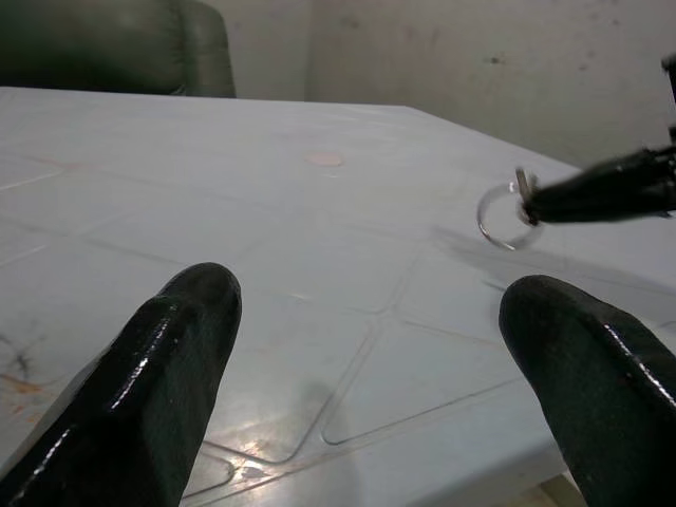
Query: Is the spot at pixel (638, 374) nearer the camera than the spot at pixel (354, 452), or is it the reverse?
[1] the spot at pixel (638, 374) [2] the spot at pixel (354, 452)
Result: 1
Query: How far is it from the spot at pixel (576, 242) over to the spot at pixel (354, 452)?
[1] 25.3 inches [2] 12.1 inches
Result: 2
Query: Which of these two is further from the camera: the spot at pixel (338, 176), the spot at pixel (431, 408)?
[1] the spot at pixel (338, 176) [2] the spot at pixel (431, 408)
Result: 1
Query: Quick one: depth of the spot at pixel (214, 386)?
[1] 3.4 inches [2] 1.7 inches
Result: 1
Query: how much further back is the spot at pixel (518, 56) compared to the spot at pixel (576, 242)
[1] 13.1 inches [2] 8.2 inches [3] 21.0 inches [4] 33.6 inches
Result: 3
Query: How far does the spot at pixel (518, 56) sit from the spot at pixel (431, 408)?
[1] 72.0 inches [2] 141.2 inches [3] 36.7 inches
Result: 3
